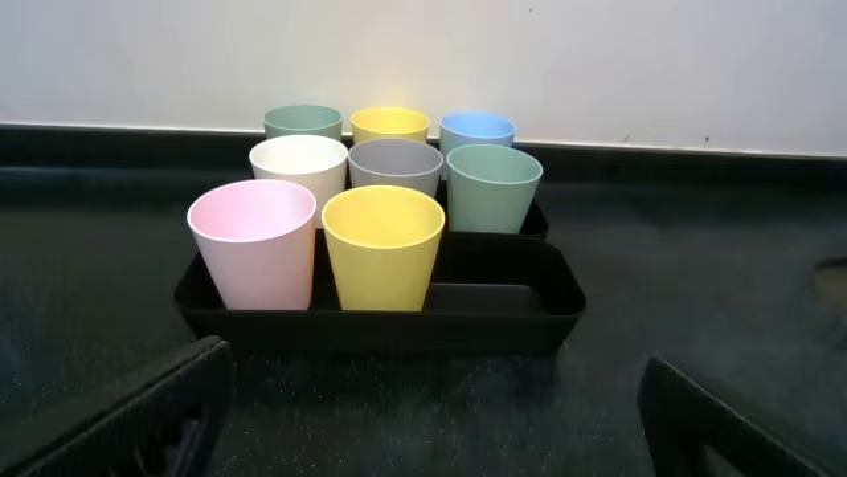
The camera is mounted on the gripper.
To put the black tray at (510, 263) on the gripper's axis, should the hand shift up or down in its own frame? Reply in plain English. To aim directly at the black tray at (510, 263), the end effector must shift, in its own frame, down.
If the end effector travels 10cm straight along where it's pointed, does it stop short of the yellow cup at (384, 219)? yes
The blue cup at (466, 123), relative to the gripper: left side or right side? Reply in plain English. Looks like right.
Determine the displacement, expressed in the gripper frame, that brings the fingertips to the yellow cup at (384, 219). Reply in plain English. Move the gripper 3.3cm left, 4.5cm down and 19.8cm forward.
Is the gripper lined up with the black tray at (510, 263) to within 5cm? no
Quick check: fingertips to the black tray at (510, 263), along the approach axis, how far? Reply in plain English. 23.3cm or so.
